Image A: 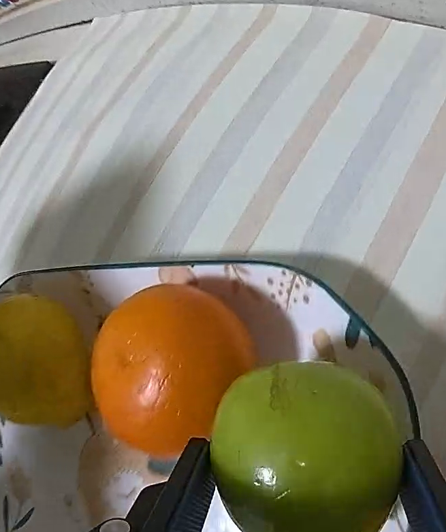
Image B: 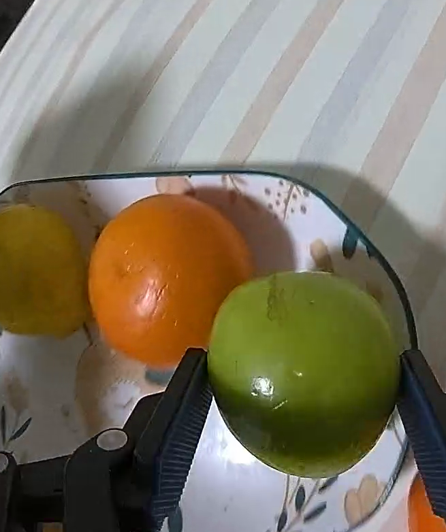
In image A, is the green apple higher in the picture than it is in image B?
No.
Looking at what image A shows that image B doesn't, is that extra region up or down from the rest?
Up.
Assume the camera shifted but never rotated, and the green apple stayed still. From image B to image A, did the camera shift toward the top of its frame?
Yes.
